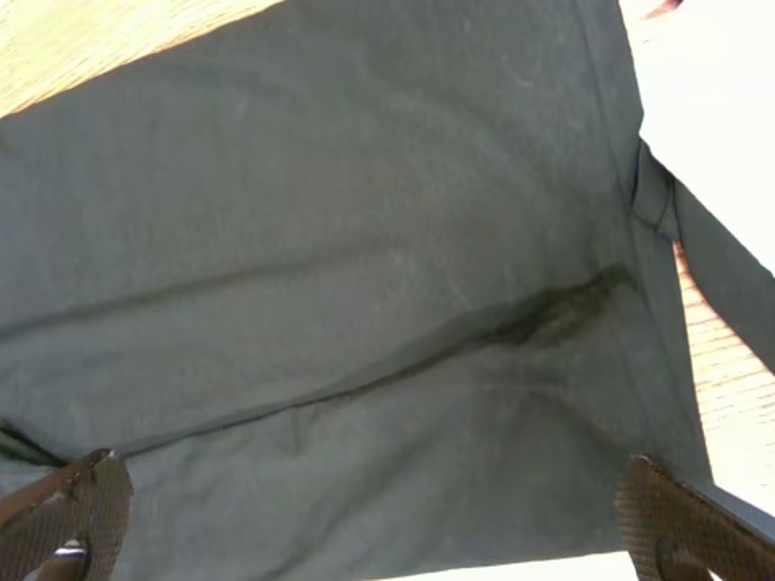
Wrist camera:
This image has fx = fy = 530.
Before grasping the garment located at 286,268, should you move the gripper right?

no

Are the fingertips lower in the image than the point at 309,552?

no

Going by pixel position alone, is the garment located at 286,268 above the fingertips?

yes

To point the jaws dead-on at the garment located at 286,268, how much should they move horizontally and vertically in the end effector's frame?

left by 5.4 cm, down by 5.0 cm

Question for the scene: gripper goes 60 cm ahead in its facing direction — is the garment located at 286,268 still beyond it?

no

